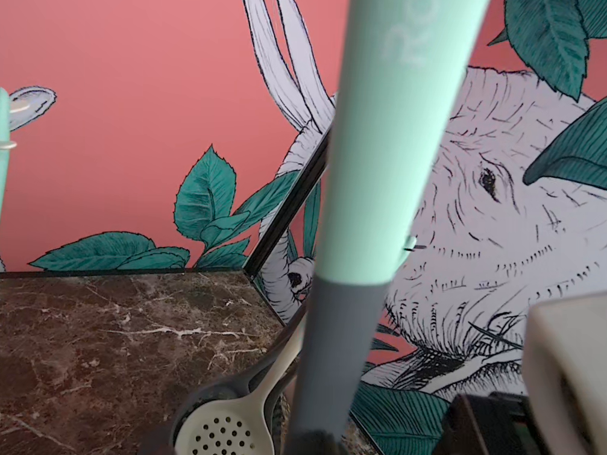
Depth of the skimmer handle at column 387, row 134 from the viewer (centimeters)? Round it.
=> 6
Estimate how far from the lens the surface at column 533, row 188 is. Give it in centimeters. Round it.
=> 75
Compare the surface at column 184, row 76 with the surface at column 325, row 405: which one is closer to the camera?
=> surface at column 325, row 405
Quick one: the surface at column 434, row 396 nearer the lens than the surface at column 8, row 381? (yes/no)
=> no
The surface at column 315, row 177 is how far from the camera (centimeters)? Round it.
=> 99
